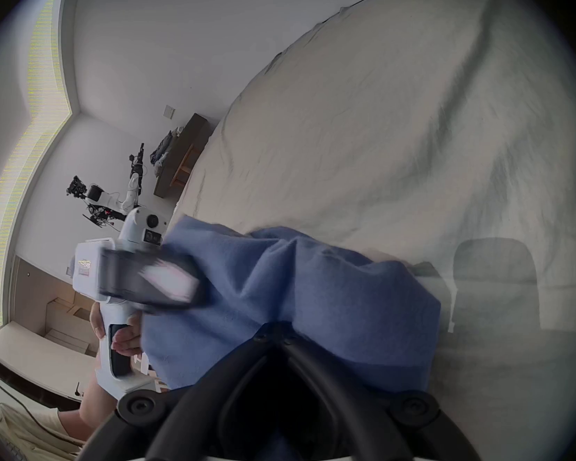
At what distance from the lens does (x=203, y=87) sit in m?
1.223

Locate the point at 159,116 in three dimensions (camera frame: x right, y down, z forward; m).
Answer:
(-1.286, -1.198, 1.539)

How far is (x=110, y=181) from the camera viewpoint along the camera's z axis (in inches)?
65.38

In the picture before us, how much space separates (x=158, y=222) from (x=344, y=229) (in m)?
0.188

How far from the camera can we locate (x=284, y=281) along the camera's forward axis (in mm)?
111

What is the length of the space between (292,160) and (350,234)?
0.135 metres

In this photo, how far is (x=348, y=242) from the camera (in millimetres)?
128

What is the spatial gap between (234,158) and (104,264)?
37.4 cm

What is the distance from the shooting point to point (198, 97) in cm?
132.1

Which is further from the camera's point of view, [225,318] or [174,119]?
[174,119]

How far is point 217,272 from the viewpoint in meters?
0.120

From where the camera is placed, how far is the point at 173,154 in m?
1.369

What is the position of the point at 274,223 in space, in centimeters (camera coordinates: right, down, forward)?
(-1.3, -0.7, 20.2)

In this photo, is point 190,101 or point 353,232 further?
point 190,101

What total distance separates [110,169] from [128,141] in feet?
1.414

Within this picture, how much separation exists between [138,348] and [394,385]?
24.8 centimetres

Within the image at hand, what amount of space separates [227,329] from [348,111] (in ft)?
0.758

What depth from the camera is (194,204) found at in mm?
581

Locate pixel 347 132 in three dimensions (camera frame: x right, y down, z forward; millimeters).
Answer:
(58, -96, 174)

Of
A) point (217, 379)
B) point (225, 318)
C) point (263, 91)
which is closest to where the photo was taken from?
point (217, 379)

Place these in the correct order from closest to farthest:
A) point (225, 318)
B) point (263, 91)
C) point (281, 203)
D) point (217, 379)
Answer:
point (217, 379) → point (225, 318) → point (281, 203) → point (263, 91)

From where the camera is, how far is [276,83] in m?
0.520

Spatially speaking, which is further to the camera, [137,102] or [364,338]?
[137,102]
